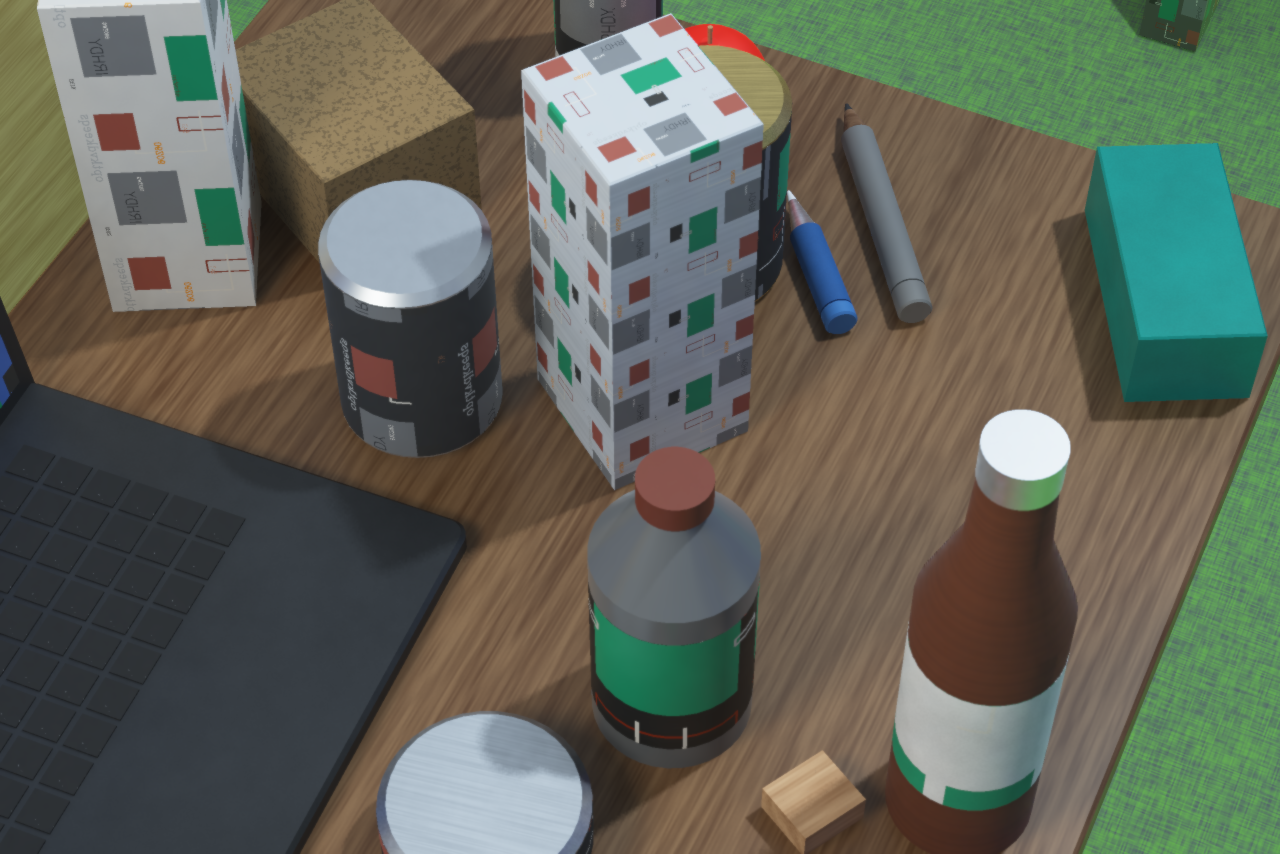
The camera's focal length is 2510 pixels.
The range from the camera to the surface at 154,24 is 105.0 centimeters.
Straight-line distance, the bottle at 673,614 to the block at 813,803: 11.3 centimeters.
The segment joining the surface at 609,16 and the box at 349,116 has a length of 14.8 centimeters.
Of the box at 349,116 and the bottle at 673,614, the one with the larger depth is the box.
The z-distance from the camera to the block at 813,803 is 100.5 centimeters.
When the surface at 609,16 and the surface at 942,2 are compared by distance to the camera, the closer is the surface at 609,16.
